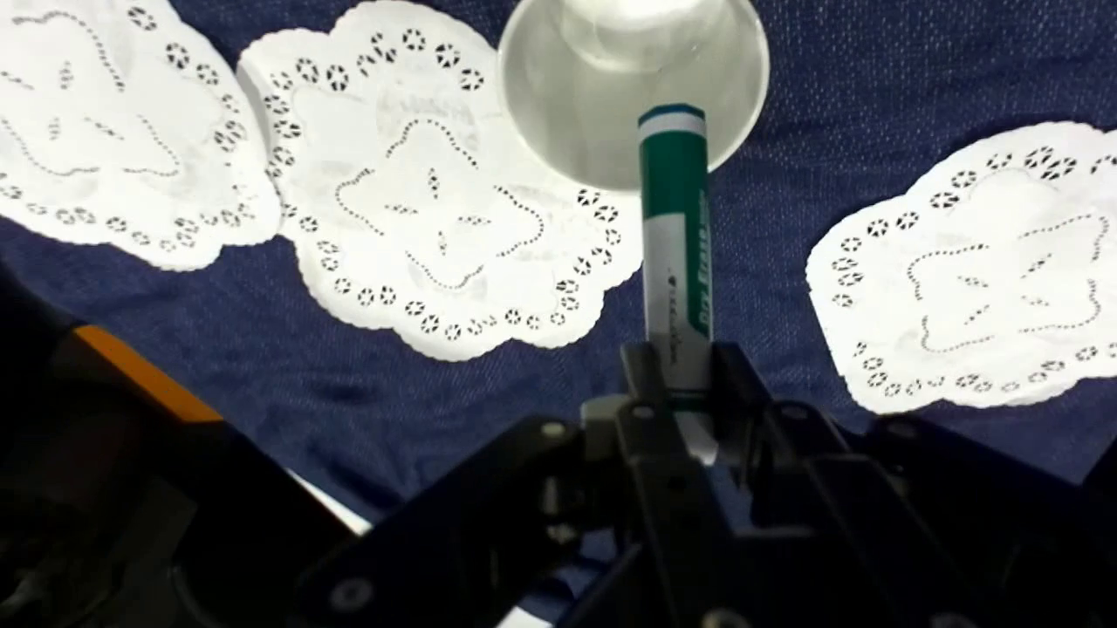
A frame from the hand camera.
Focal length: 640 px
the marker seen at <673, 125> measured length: 8.3 cm
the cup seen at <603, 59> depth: 29.1 cm
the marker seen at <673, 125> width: 1.7 cm
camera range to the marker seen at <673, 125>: 17.4 cm
